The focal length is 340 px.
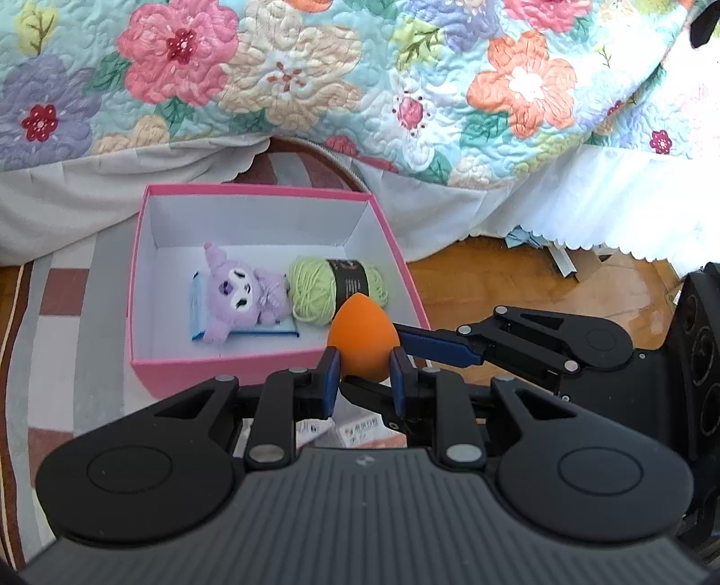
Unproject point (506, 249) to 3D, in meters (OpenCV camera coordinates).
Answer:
(0.334, -0.066, 0.729)

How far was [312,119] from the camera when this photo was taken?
1.173 ft

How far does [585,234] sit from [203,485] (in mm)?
673

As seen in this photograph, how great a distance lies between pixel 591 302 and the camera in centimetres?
79.0

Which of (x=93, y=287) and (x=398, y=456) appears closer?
(x=398, y=456)

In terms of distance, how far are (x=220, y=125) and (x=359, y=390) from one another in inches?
14.29

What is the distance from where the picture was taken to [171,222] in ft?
1.171

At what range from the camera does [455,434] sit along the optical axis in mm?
67

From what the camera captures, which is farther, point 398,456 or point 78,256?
point 78,256

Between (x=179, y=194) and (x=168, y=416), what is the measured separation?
32.6 centimetres

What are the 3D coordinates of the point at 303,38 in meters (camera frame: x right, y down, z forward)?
(-0.058, -0.231, 0.261)

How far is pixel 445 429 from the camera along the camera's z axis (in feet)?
0.227

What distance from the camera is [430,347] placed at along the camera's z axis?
0.178m

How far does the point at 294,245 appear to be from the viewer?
0.473m

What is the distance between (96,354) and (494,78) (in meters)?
0.577

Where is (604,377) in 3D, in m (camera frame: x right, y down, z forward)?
(0.118, 0.049, 0.127)

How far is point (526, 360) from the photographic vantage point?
0.149 meters

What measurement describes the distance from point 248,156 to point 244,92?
11.8cm

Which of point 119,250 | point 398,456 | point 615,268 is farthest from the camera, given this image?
point 615,268

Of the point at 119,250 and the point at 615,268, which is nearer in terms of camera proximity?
the point at 119,250

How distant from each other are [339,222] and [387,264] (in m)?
0.101

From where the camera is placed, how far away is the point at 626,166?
17.22 inches

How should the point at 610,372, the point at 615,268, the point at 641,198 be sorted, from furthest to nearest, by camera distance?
1. the point at 615,268
2. the point at 641,198
3. the point at 610,372
